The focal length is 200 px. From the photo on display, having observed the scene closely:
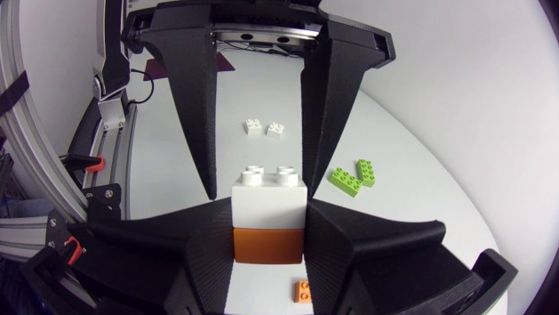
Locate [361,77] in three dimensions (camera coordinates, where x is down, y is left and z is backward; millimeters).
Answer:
(-36, -38, -84)

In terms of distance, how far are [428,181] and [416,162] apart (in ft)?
0.25

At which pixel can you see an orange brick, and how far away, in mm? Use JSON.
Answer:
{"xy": [268, 243], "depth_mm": 83}

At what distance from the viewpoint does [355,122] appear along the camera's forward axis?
60.0 centimetres

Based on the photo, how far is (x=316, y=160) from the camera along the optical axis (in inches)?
3.66

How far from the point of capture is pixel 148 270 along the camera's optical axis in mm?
32

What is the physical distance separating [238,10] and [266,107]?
0.48 metres

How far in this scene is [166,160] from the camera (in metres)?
0.34

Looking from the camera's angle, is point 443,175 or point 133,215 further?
point 443,175

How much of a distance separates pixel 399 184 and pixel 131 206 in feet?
1.85

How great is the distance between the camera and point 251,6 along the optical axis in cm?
7.3

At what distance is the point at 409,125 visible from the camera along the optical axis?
0.67 meters

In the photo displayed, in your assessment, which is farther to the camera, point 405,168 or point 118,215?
point 405,168

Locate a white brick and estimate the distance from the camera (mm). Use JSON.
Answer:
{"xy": [269, 197], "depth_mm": 81}

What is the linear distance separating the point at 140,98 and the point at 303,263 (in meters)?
0.58

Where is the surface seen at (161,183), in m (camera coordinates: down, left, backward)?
(0.048, 0.204, -0.307)

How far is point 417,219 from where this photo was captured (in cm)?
36.4

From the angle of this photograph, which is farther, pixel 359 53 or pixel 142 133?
pixel 142 133

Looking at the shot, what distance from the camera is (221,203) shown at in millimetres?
81
